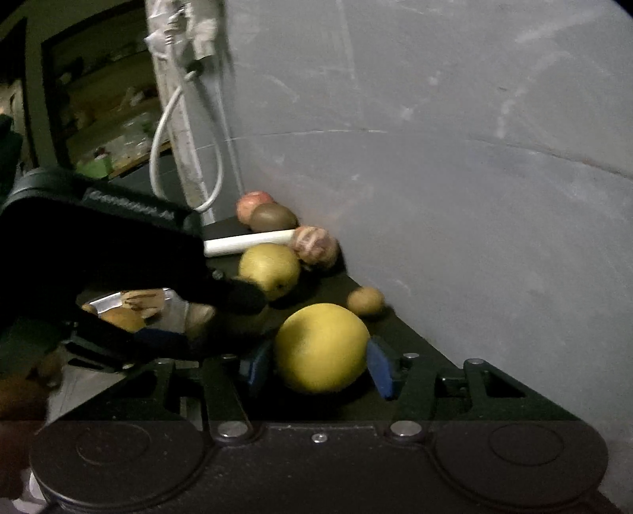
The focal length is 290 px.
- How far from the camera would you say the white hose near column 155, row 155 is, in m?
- That's 0.514 metres.
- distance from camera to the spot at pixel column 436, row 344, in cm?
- The depth is 19.9 centimetres.
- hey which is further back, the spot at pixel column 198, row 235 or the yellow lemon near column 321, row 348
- Looks like the yellow lemon near column 321, row 348.
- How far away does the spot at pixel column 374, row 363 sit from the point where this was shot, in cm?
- 12.0 centimetres, roughly.
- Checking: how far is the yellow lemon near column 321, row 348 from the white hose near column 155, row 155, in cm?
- roughly 58.7 centimetres
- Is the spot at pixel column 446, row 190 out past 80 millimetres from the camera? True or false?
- true
